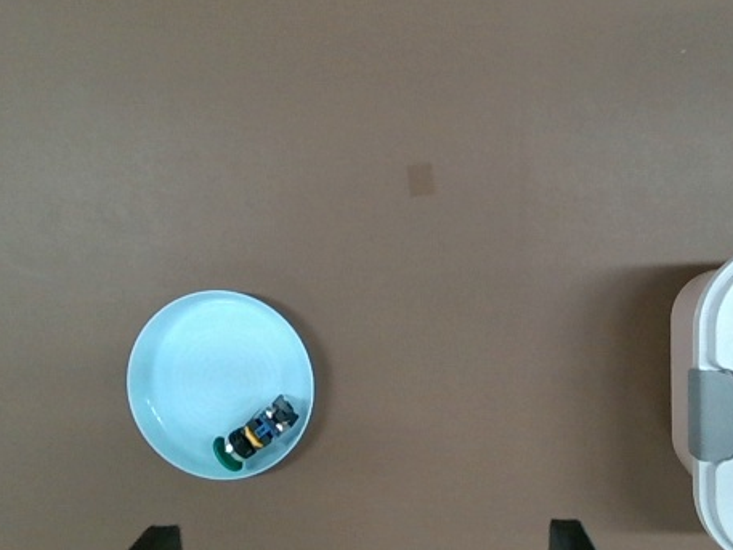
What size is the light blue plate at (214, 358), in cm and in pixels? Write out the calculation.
Physical size: about 18.3 cm
Edge pixels: (220, 291), (220, 478)
Apparent size = 478 - 291 = 187 px
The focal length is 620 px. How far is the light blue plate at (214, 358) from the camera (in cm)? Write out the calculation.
Distance = focal length * physical size / apparent size = 620 * 18.3 / 187 = 60.7 cm
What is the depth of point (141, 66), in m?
0.599
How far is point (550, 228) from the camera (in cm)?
58.3
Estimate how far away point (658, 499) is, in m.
0.592
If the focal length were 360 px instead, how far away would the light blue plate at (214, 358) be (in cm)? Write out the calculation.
Distance = focal length * physical size / apparent size = 360 * 18.3 / 187 = 35.2 cm
